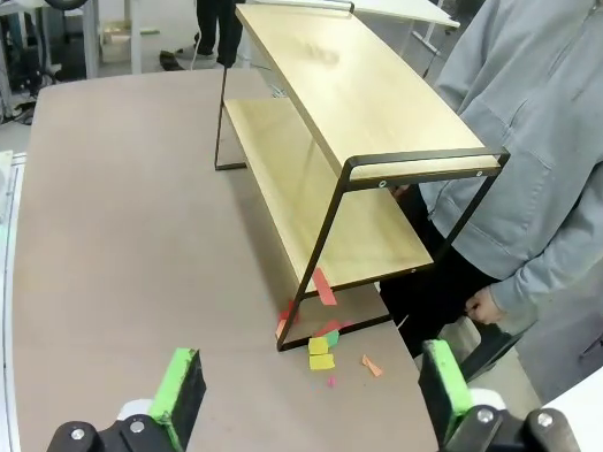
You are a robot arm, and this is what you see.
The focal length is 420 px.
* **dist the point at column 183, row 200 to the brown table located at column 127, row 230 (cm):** 12.2
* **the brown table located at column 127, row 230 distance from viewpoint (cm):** 67.0
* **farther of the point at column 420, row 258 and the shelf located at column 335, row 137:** point at column 420, row 258
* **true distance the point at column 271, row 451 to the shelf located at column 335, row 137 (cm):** 40.2
